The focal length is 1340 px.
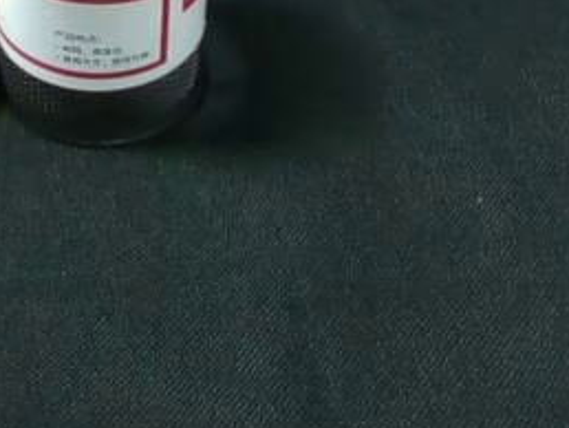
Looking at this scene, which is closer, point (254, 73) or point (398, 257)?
point (398, 257)

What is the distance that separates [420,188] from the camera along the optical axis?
19.64 inches

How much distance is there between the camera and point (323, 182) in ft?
1.63

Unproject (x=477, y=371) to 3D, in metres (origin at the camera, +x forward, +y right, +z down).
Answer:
(0.452, 0.062, 0.051)

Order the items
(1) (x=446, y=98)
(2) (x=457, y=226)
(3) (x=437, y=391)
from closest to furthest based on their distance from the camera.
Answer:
(3) (x=437, y=391), (2) (x=457, y=226), (1) (x=446, y=98)

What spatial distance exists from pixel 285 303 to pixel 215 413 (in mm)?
49

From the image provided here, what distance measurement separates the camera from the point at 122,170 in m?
0.49

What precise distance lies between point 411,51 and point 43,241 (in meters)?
0.17

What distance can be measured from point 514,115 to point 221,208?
12.5 cm

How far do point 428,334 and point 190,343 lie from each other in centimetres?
8.0

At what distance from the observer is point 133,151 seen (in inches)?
19.54

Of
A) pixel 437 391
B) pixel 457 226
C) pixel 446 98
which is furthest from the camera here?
pixel 446 98

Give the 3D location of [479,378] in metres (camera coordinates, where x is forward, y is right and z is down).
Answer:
(0.450, 0.063, 0.053)

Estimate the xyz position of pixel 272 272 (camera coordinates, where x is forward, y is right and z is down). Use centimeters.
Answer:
(46.8, -0.4, 2.0)

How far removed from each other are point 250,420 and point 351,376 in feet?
0.12

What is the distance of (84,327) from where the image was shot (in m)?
0.45

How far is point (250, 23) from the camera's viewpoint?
0.55 metres

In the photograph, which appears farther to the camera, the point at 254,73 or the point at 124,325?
the point at 254,73

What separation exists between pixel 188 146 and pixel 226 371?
9.7 cm

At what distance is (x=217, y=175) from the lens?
1.616 ft

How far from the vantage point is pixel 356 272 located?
0.47 m

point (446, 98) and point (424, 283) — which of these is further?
point (446, 98)

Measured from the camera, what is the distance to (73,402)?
0.43 meters
